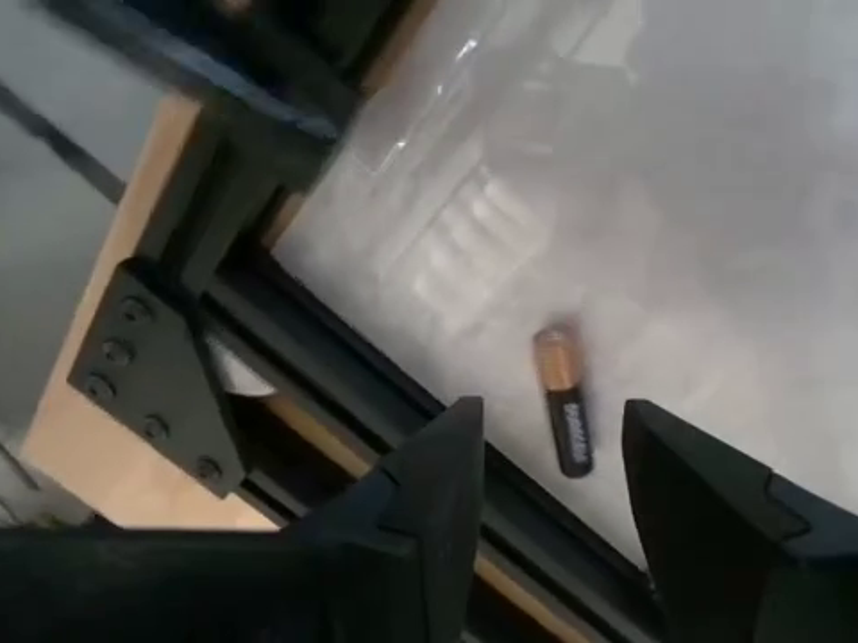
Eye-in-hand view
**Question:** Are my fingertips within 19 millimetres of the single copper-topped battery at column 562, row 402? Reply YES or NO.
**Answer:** NO.

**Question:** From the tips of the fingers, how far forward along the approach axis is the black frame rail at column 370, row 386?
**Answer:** 0.043 metres.

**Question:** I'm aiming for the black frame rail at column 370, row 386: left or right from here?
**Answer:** Left.

